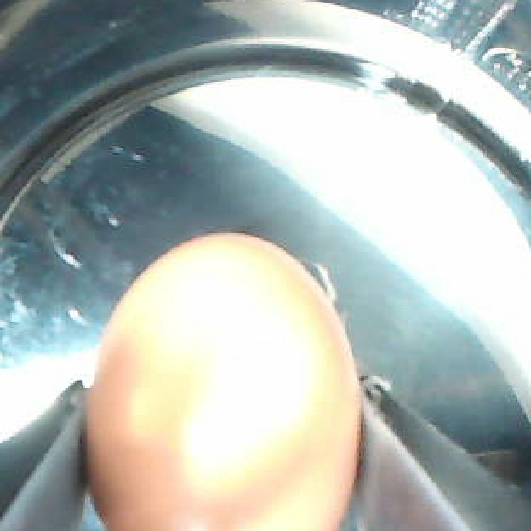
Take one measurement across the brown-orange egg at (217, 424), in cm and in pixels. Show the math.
Physical size ≈ 4.0 cm
Edge pixels: (85, 424), (359, 424)
Size in pixels = 359 - 85 = 274 px
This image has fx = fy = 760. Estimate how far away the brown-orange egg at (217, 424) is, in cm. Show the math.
Depth = focal length * physical size / size in pixels = 760 * 4.0 / 274 = 11.1 cm
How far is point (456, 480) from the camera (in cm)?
9.6
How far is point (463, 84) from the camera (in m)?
0.15
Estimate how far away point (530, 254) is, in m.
0.16
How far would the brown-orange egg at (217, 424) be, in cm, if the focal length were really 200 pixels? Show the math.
Depth = focal length * physical size / size in pixels = 200 * 4.0 / 274 = 2.9 cm
